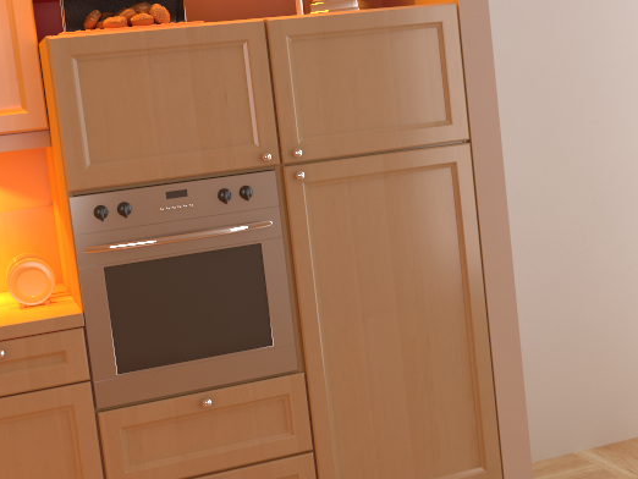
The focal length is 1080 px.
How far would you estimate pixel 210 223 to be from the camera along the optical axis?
9.95 ft

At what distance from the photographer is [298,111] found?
122 inches

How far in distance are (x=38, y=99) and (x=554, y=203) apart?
1947mm

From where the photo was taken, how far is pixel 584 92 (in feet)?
13.3

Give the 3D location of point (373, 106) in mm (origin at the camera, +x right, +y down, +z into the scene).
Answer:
(160, -389, 3160)

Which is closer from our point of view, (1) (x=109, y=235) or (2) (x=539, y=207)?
(1) (x=109, y=235)

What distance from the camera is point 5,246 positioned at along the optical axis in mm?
3443

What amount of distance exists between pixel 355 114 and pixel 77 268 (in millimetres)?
897

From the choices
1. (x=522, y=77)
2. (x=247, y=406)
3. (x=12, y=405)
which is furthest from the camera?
(x=522, y=77)

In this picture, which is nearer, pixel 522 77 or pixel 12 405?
pixel 12 405

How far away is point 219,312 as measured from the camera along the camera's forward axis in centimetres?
307

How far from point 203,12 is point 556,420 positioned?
6.61ft

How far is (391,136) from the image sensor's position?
10.4ft

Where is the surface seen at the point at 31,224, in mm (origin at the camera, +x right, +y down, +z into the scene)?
(-912, -50, 3461)

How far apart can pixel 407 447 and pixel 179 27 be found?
142 centimetres

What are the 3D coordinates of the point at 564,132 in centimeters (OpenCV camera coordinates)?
(92, -40, 403)

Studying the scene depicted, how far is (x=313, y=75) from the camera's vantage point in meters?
3.09

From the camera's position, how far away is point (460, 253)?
3.29 m

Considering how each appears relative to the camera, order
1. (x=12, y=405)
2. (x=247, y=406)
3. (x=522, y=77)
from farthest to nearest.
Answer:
(x=522, y=77) → (x=247, y=406) → (x=12, y=405)

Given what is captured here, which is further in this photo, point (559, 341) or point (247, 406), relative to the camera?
point (559, 341)

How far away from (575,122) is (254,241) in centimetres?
156

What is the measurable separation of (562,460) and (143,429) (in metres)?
1.79

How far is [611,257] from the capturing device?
4146 millimetres
